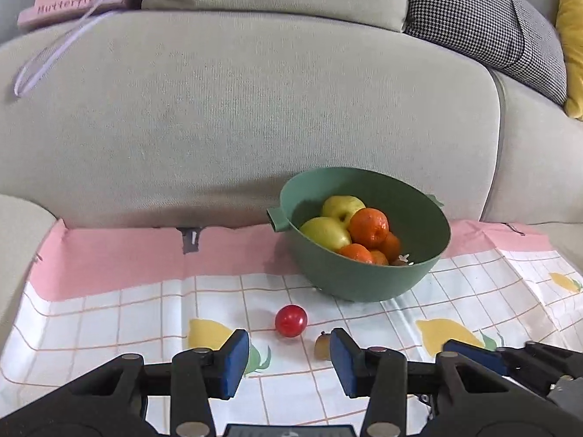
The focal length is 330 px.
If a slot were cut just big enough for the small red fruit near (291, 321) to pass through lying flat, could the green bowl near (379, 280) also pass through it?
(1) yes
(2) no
2
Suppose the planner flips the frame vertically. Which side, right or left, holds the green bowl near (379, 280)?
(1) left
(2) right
2
